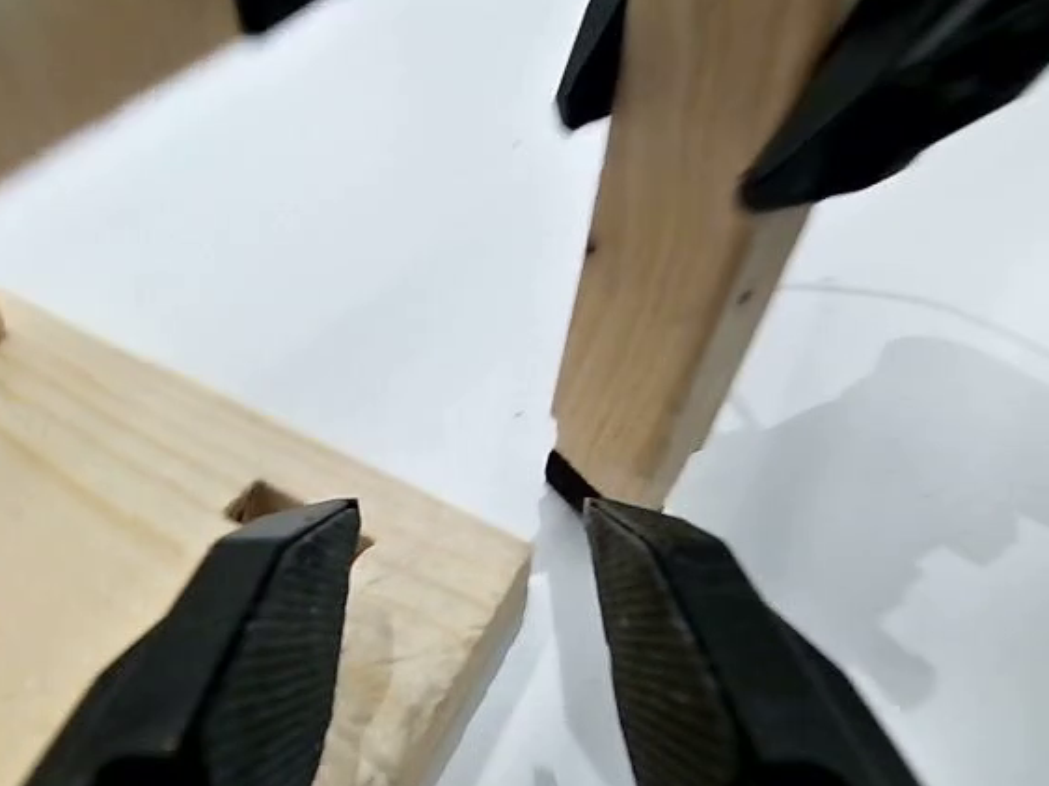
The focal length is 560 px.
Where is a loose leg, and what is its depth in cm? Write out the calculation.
Position in the image: (679, 271)
Endpoints: (593, 217), (787, 256)
Size in the image = sqrt((787 - 593)**2 + (256 - 217)**2) = 198 px
True size ~ 3.8 cm
Depth = focal length * true size / size in the image = 560 * 3.8 / 198 = 10.7 cm
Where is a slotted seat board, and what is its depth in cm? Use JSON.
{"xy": [23, 494], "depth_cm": 14.2}
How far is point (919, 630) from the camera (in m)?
0.14
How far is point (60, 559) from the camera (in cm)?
13.0
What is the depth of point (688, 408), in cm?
12.3
